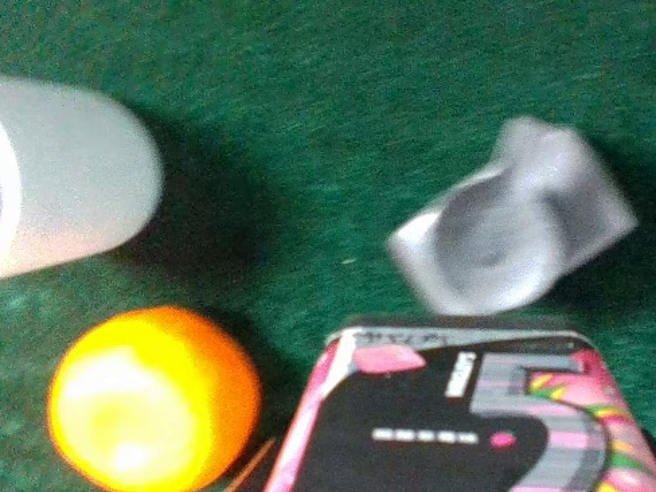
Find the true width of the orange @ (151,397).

7.7 cm

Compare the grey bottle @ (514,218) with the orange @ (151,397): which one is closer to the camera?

The grey bottle

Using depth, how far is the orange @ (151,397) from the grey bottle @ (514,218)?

15.7 cm

